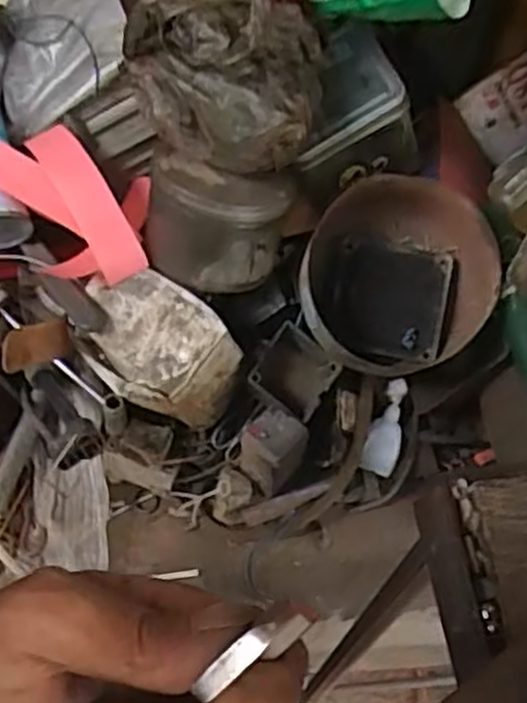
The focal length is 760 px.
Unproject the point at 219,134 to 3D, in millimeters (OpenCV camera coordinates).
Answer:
(-38, -166, 654)

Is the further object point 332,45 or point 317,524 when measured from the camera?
point 317,524

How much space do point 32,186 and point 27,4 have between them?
0.186m

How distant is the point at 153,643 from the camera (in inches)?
7.60

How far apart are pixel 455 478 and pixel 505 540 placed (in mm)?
39

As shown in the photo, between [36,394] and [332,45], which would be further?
[36,394]

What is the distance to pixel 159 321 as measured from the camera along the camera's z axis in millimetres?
730

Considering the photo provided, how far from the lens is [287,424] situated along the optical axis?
73.4 cm

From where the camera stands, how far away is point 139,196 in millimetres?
821

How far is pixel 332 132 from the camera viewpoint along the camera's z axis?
28.93 inches

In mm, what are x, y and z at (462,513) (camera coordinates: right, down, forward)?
(96, 81, 366)

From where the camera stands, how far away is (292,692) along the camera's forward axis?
18.8 cm

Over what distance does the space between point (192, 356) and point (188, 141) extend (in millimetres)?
181

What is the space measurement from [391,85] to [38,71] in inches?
13.38

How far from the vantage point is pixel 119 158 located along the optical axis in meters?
0.802

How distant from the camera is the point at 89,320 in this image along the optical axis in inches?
29.38

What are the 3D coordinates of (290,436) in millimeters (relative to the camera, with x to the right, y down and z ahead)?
(25, 87, 732)

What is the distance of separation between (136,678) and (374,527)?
0.653m

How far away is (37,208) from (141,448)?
249 mm

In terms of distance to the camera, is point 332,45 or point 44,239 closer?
point 332,45

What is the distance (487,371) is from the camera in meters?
0.791
